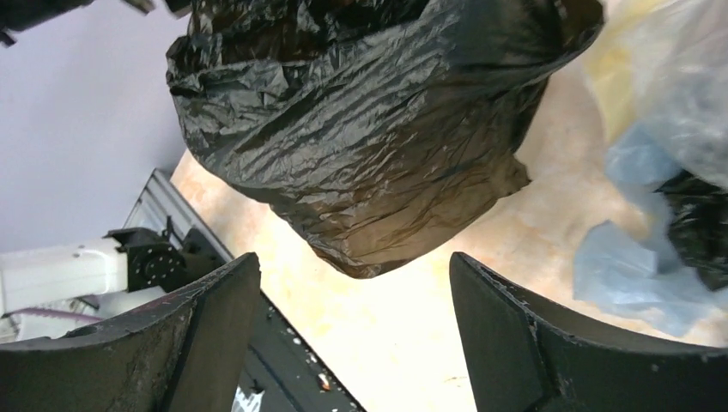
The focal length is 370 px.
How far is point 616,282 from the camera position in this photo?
0.230 m

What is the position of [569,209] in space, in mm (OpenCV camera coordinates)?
(189, 0, 340)

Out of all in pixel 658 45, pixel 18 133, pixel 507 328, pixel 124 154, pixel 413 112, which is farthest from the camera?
pixel 124 154

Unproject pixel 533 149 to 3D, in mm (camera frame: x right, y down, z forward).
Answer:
(169, -59, 369)

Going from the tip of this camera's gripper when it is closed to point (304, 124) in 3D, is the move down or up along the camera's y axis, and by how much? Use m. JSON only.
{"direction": "up", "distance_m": 0.063}

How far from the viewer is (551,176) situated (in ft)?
1.164

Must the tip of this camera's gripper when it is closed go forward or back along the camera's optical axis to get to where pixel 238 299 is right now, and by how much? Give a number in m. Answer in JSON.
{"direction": "back", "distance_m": 0.030}

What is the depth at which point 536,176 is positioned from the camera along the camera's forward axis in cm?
36.2

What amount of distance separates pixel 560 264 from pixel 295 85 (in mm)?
279

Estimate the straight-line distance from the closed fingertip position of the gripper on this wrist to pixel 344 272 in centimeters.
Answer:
5.9

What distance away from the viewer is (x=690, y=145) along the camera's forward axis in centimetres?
20.0

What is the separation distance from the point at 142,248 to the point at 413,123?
0.423m

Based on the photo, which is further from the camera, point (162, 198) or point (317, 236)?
point (162, 198)

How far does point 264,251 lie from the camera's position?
1.767ft

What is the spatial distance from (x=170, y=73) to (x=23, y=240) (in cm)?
63.9

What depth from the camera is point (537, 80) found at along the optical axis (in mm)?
188

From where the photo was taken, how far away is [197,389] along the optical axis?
9.0 cm

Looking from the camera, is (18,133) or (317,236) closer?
(317,236)

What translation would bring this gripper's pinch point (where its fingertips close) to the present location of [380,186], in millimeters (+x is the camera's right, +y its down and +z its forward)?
(12, -31, 34)

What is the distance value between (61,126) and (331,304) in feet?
1.809

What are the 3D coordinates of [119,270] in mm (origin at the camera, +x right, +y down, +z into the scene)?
(-294, 75, 442)

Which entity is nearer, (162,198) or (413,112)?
(413,112)

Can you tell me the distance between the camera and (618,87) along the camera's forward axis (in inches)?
9.85

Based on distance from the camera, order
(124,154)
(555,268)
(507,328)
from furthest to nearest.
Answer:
(124,154)
(555,268)
(507,328)

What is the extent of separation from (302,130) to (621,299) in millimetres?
215

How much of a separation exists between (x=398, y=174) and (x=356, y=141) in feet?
0.086

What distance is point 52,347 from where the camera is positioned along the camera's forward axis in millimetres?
56
